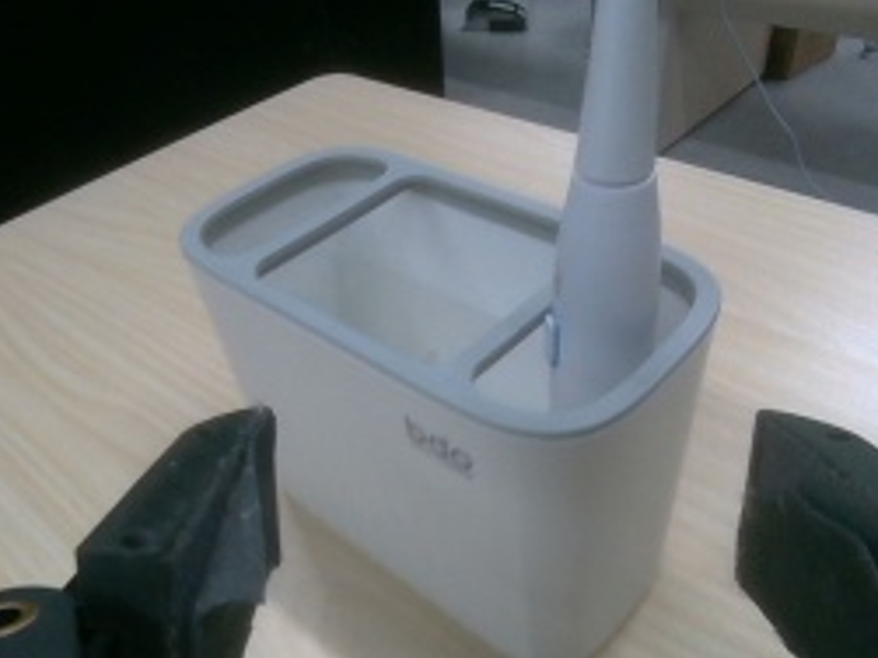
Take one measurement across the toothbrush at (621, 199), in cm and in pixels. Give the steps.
True size ≈ 1.8 cm
Opposite edges: (566, 192), (657, 204)
Size in pixels = sqrt((657 - 566)^2 + (204 - 192)^2) = 92 px
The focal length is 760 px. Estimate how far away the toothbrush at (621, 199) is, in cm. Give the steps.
Depth = focal length * true size / size in pixels = 760 * 1.8 / 92 = 14.9 cm
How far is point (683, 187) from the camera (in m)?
0.425
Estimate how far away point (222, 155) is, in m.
0.506
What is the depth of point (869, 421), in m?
0.292
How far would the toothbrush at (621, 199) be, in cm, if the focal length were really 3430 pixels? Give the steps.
Depth = focal length * true size / size in pixels = 3430 * 1.8 / 92 = 67.1 cm
